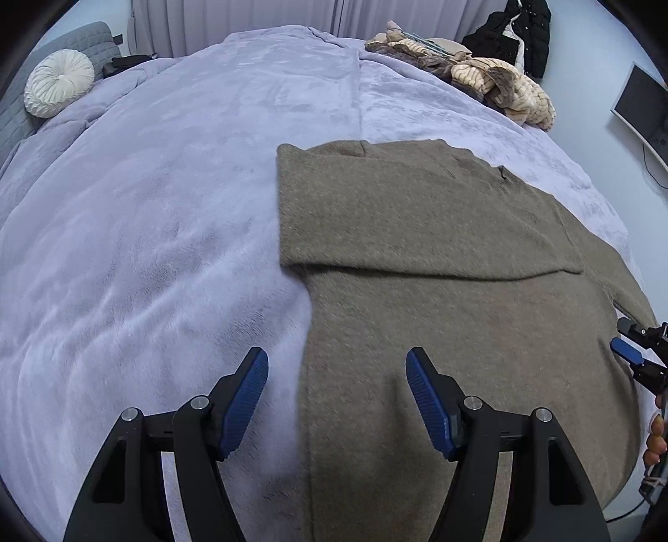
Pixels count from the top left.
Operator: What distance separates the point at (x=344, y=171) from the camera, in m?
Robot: Approximately 0.223 m.
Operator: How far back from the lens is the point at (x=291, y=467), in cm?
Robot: Looks like 11.4 cm.
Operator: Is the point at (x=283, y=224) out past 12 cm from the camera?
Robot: Yes.
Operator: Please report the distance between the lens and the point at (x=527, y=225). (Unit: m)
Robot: Looks like 0.235 m.
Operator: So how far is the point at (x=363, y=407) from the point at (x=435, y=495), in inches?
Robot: Estimated: 3.0 in.
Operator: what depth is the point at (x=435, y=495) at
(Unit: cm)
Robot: Its depth is about 10.6 cm.
